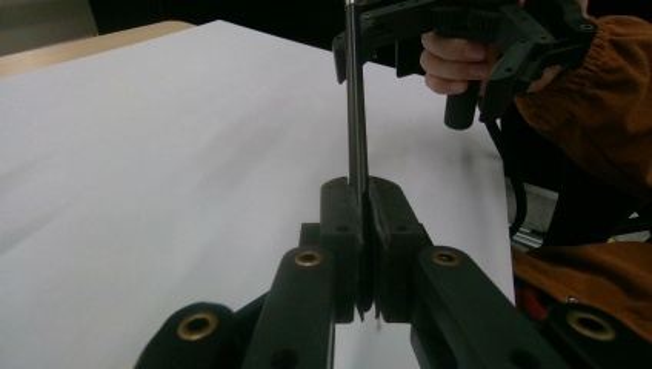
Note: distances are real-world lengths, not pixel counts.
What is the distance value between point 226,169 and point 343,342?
0.166 metres

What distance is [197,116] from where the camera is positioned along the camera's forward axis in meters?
0.335

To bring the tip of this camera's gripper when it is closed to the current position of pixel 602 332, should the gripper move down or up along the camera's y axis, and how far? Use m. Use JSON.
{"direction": "down", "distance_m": 0.017}

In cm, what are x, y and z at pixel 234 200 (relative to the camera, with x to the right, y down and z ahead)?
(-6.9, 1.2, 25.1)

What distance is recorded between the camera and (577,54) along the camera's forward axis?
169 millimetres

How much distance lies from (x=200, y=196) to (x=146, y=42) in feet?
1.123

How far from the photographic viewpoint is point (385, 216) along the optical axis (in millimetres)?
85

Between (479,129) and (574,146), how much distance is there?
127 mm

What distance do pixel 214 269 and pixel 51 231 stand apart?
103mm

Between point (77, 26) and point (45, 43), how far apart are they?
0.166m

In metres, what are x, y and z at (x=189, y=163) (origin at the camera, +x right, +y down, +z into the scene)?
(-0.113, -0.017, 0.275)

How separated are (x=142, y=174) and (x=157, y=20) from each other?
133.4cm

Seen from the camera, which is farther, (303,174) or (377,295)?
(303,174)

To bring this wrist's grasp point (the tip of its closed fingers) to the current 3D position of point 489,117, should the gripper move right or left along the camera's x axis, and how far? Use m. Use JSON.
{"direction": "right", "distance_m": 0.067}

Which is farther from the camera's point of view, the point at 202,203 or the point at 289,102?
the point at 289,102

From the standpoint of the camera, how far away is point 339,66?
0.199 metres

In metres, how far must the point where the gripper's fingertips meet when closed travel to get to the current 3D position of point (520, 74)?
0.106

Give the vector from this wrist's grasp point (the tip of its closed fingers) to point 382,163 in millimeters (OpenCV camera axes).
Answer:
(44, -28, 210)

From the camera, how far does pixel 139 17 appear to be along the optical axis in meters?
1.241

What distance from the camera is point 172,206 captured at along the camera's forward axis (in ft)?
0.771

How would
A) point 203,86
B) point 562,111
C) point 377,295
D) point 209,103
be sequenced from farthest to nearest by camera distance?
1. point 203,86
2. point 209,103
3. point 562,111
4. point 377,295

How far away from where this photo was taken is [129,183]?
0.805 ft

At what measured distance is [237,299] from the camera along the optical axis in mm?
189

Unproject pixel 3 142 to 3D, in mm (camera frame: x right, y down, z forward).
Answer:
(-250, -33, 257)

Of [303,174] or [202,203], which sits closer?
[202,203]

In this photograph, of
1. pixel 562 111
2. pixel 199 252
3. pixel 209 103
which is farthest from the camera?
pixel 209 103

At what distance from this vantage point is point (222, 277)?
0.651ft
